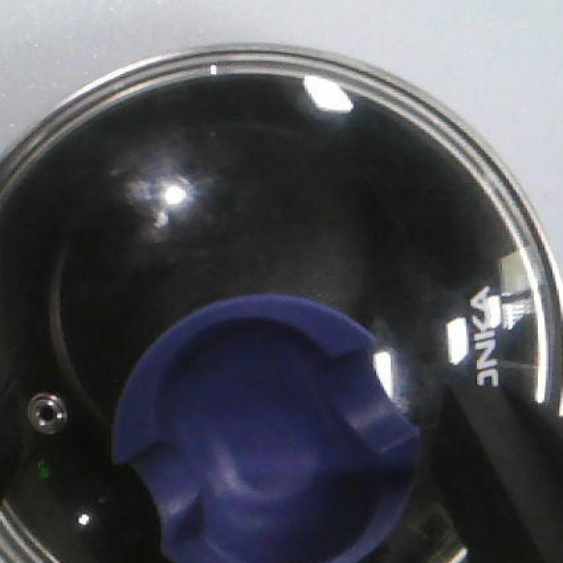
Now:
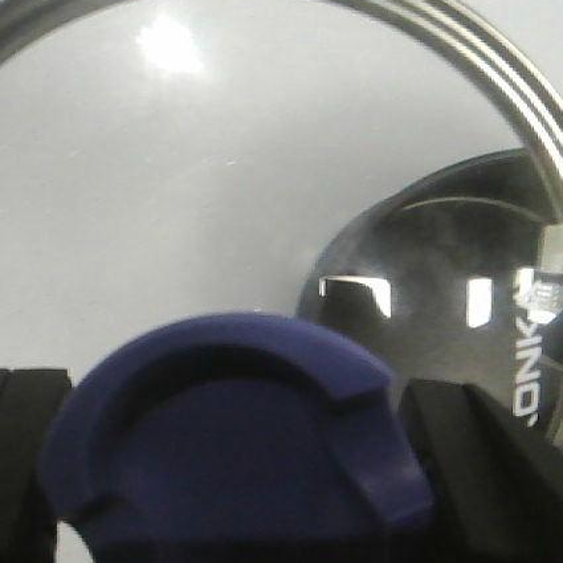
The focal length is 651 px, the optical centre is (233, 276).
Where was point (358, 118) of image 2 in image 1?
[73, 17]
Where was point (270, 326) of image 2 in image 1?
moved
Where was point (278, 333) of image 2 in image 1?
moved
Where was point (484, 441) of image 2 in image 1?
on the gripper
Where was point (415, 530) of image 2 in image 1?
on the gripper
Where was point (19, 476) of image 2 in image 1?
on the gripper
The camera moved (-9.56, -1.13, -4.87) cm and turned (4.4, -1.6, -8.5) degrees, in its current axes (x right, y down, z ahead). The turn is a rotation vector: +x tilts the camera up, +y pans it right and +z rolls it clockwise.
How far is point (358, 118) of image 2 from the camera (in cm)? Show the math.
In image 1: (73, 17)
Lens distortion: small
Corrected for the turn = (73, 17) rotated by (-4.4, 1.6, 8.5) degrees = (131, 56)
Shift in x = 131 - 358 = -227 px
Pixels from centre = 131 - 233 = -102 px
Depth = (focal length × move right - pixels from centre × move ahead) / shift = (651 × (-9.56) - (-102) × (-4.87)) / (-227) = (-6223.56 - 496.74) / (-227) = -6720.3 / (-227) = 29.6 cm
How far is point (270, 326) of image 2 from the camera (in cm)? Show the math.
In image 1: it moved, so can't triangulate
Estimated depth ≈ 9.2 cm
